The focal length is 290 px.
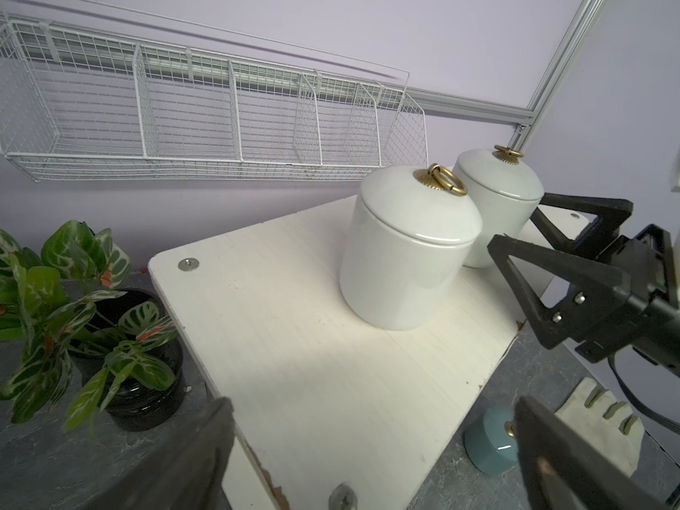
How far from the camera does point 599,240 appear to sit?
212mm

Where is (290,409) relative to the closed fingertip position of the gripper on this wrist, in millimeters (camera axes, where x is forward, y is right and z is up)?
(51, -33, -22)

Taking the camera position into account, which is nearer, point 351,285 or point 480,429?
point 351,285

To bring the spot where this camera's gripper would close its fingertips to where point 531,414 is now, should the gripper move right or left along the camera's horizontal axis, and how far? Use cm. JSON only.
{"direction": "right", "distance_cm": 4.7}

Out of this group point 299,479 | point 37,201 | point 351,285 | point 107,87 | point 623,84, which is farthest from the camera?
point 623,84

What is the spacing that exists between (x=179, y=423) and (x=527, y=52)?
0.95 metres

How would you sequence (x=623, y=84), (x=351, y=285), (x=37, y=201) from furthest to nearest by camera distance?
(x=623, y=84) > (x=37, y=201) > (x=351, y=285)

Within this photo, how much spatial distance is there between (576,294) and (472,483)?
0.42 meters

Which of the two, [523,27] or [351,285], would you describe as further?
[523,27]

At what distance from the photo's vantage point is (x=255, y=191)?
626 mm

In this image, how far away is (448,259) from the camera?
14.8 centimetres

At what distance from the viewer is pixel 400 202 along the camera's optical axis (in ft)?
0.48

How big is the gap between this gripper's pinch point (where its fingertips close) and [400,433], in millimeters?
66

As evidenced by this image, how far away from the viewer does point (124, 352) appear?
0.904ft

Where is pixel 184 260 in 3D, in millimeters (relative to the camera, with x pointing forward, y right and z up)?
(204, -103, -3)

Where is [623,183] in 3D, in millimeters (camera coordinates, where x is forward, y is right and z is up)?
(571, 627, 147)

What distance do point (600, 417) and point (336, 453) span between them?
0.72m

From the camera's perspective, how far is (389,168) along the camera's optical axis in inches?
6.55

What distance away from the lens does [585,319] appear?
6.41 inches

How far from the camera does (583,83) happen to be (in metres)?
0.62

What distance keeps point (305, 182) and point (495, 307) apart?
1.679ft

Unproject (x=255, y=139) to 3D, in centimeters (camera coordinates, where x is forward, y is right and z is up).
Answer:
(54.6, -15.3, 20.1)

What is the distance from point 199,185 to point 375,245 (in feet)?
1.73

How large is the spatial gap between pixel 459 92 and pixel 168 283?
2.208 feet

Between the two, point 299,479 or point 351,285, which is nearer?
point 299,479

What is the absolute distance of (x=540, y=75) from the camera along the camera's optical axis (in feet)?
2.17

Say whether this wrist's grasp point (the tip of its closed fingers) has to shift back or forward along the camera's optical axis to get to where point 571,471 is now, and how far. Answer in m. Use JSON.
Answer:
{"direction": "back", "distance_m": 0.032}
